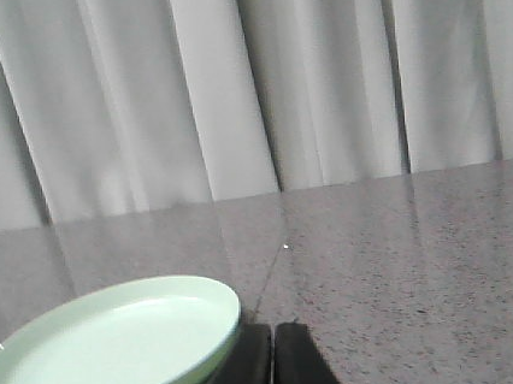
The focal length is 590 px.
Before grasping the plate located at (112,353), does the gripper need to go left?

Yes

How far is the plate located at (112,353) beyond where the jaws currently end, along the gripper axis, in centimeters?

27.9 centimeters

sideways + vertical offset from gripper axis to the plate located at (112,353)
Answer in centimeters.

Left 11.7 centimeters; down 18.5 centimeters

